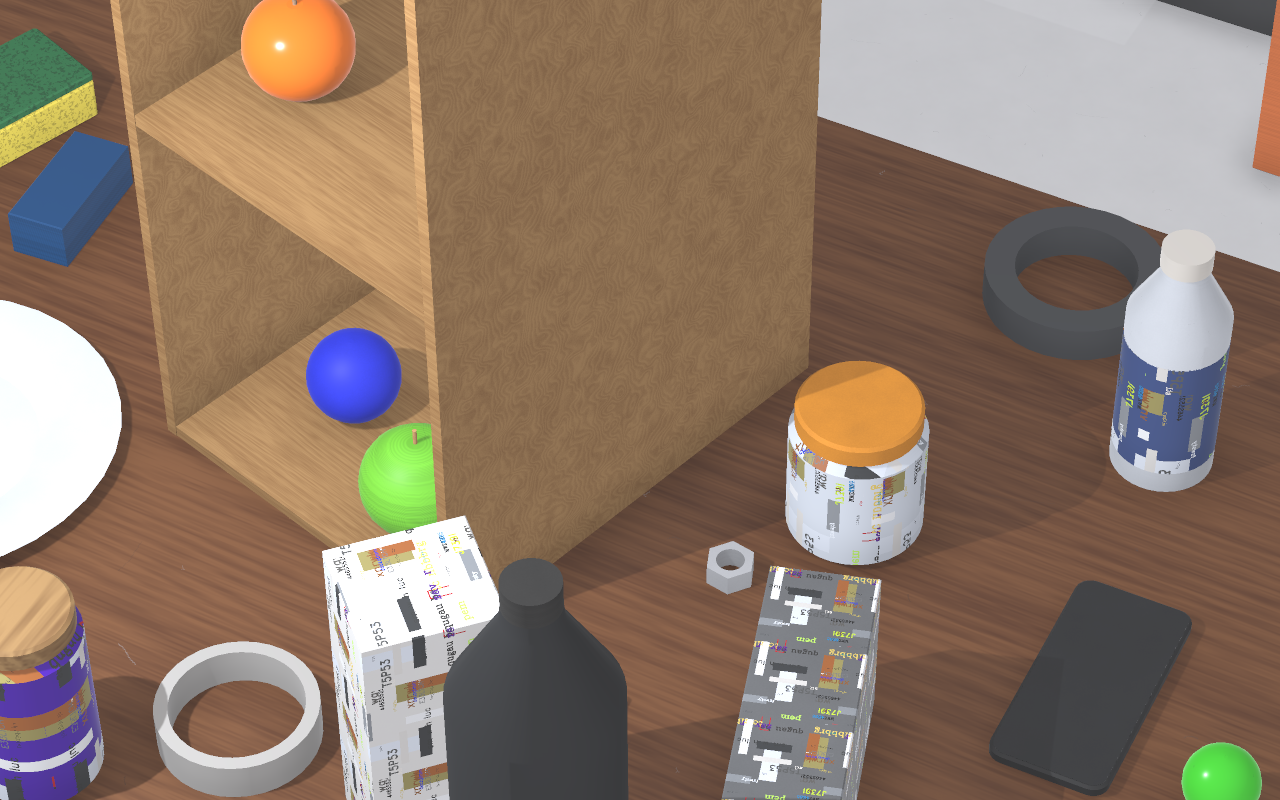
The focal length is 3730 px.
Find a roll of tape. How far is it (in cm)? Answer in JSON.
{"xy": [1056, 240], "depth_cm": 232.6}
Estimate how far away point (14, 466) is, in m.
2.204
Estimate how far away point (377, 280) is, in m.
1.956
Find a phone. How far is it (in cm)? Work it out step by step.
Location: (1090, 688)
Edge pixels: (1036, 658), (1146, 716)
Span in pixels = sqrt((1146 - 1036)^2 + (716 - 658)^2) = 124 px
Real span ≈ 7.0 cm
Distance from the camera = focal length * real span / span in pixels = 3730 * 7.0 / 124 = 210.6 cm
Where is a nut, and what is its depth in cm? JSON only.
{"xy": [733, 558], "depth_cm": 214.6}
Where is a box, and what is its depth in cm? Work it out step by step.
Location: (70, 198)
Edge pixels: (26, 254), (114, 142)
Span in pixels = sqrt((114 - 26)^2 + (254 - 142)^2) = 142 px
Real span ≈ 9.3 cm
Distance from the camera = focal length * real span / span in pixels = 3730 * 9.3 / 142 = 244.3 cm
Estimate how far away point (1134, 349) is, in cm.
212.9
